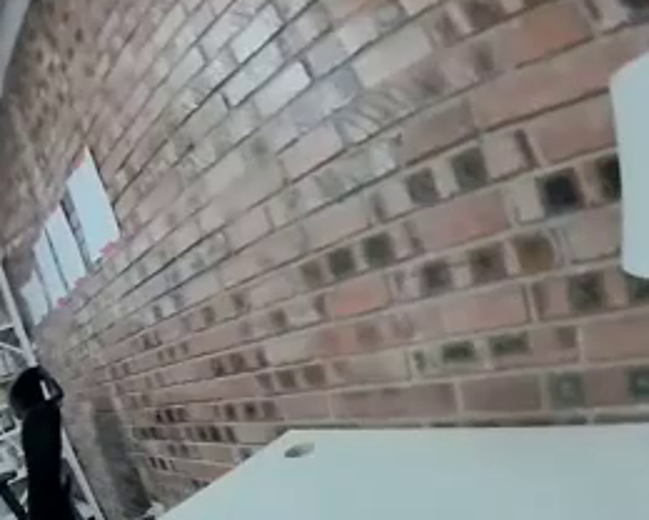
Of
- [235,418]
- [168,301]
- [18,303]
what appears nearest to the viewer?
[235,418]

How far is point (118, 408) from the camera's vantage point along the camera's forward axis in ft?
3.917

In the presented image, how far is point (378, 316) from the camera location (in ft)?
2.072

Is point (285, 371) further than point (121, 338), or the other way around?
point (121, 338)

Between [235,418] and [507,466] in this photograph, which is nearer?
[507,466]

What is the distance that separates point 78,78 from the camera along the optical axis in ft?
3.334

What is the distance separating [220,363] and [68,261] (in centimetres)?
83.6

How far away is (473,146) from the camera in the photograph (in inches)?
21.14

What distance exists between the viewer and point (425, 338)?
1.941ft

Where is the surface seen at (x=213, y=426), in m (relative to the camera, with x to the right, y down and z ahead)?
(-0.279, 0.426, 0.891)

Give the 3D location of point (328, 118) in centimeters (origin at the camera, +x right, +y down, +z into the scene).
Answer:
(1.2, -22.4, 64.1)

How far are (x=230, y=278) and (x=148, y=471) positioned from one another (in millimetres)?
930

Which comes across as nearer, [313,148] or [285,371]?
[313,148]

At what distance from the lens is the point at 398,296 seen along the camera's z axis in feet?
2.002

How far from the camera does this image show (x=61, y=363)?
1.480 metres

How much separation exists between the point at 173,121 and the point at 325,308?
534 millimetres

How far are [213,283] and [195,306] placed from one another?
93 millimetres

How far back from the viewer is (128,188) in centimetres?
95.4

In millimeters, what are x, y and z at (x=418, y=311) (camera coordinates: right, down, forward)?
(142, 72, 595)

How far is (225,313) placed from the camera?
0.817 m

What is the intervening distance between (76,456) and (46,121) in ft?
5.897

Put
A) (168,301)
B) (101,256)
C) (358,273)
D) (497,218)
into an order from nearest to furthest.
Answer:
(497,218) → (358,273) → (168,301) → (101,256)

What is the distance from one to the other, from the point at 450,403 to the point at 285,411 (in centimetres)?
34.5
